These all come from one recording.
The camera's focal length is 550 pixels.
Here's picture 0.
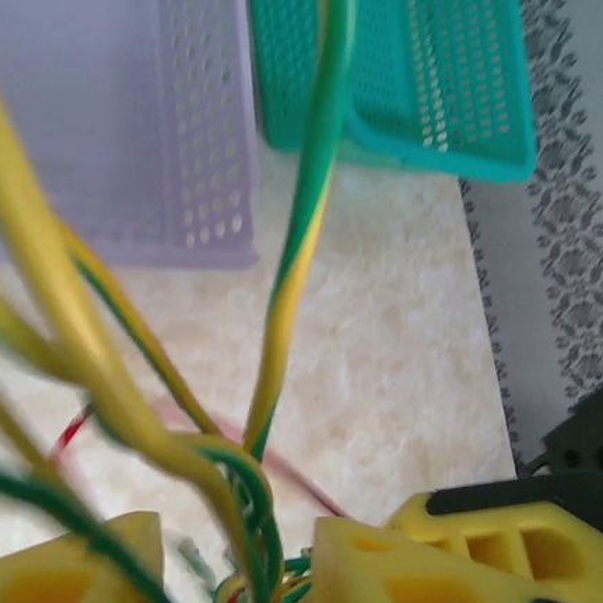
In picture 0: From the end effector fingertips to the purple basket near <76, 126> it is 30.5 cm.
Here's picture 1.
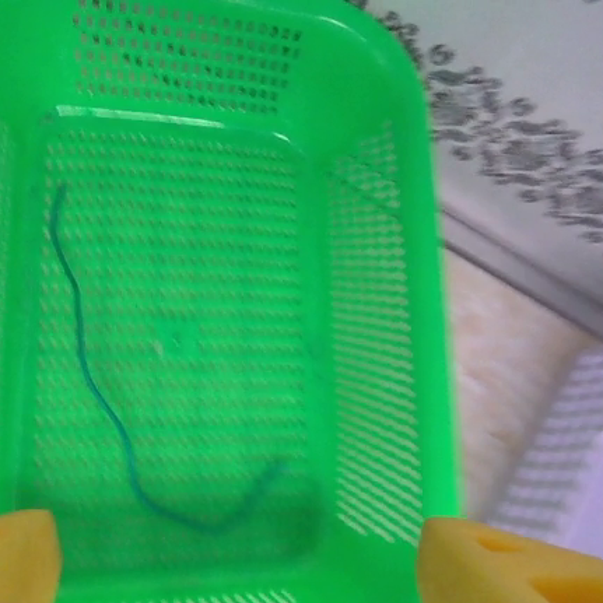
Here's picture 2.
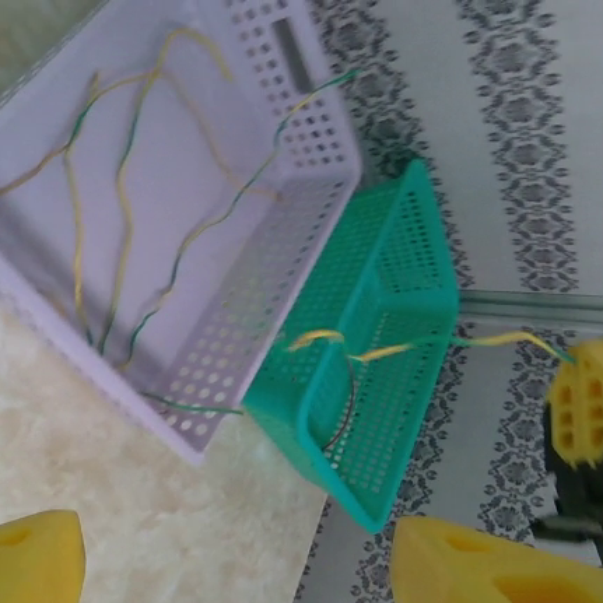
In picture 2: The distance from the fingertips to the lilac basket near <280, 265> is 41.1 cm.
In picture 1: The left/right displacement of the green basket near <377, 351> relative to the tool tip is 8.1 cm to the right.
